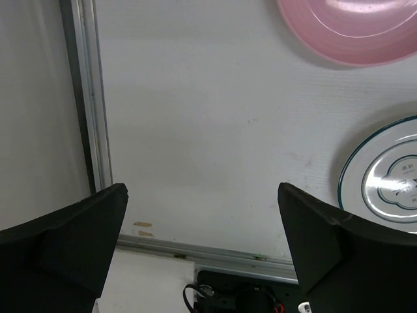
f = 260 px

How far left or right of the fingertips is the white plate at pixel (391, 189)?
23.8 centimetres to the right
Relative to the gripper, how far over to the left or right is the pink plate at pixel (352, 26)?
15.6 centimetres to the right
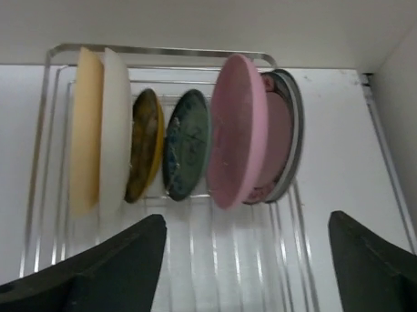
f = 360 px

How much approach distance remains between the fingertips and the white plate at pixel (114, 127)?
Approx. 17.9 centimetres
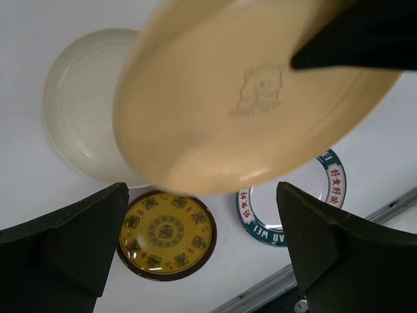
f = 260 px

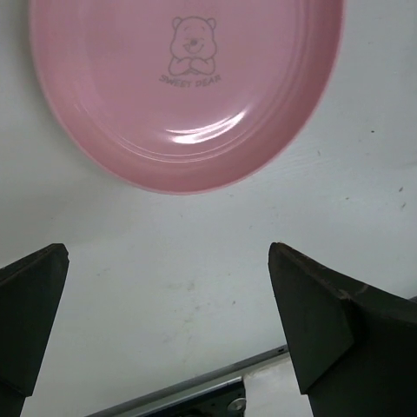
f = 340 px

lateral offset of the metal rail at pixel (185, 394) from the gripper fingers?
1.5 centimetres to the right
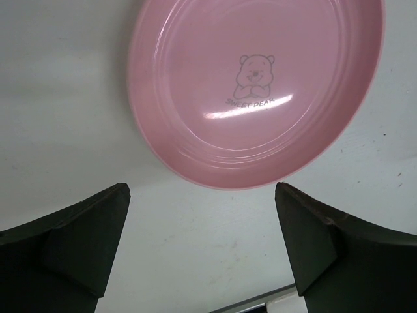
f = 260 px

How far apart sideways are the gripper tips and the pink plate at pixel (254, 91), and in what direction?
4.3 centimetres to the right
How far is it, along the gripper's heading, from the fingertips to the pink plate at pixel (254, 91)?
Approx. 9.6 centimetres
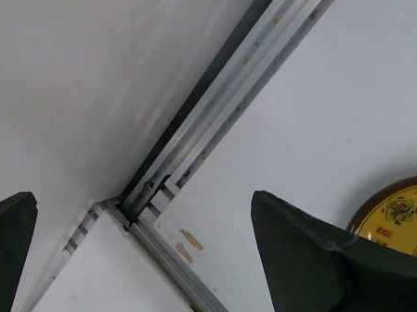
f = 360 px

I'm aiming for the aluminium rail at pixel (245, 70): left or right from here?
Right
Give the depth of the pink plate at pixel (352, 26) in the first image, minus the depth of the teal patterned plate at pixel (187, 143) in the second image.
-19.1 centimetres
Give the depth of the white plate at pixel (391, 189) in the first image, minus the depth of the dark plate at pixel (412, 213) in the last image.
5.0 centimetres
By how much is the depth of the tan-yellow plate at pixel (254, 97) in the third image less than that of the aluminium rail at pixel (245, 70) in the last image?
18.3 centimetres
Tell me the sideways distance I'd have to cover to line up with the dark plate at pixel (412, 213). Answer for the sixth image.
20.3 centimetres to the right
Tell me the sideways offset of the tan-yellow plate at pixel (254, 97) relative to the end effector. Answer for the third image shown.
3.8 centimetres to the right
